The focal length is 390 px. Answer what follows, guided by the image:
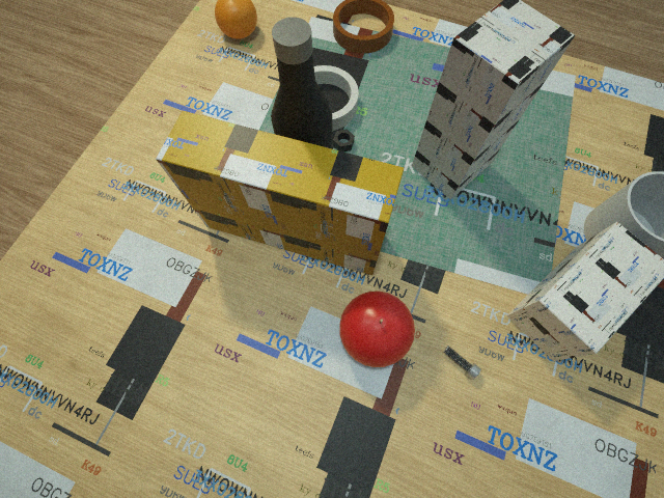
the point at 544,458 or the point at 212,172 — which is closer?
the point at 212,172

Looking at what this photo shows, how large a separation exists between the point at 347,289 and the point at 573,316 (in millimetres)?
230

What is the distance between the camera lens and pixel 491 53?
0.325m

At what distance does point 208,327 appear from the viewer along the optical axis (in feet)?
1.458

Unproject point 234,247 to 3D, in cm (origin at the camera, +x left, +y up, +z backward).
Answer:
(12.0, 0.2, -47.9)

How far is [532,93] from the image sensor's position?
1.254 feet

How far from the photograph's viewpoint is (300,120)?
353 mm

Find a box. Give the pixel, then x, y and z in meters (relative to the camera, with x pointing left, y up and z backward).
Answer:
(282, 190), at (0.043, 0.051, -0.335)

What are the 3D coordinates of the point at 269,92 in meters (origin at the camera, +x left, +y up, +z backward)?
(0.091, 0.227, -0.565)

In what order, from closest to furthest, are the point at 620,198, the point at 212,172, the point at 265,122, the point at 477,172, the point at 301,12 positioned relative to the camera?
the point at 212,172
the point at 620,198
the point at 477,172
the point at 265,122
the point at 301,12

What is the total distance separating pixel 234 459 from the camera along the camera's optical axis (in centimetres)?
39.6

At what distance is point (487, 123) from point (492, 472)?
0.344 metres

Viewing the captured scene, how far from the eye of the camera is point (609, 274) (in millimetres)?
383

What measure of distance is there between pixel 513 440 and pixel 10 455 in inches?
20.36

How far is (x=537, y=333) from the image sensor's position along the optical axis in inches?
16.36

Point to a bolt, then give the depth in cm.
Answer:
(464, 363), 41.7 cm

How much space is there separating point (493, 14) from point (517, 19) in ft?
0.068

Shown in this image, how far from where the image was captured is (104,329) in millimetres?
444

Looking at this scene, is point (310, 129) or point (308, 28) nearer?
point (308, 28)
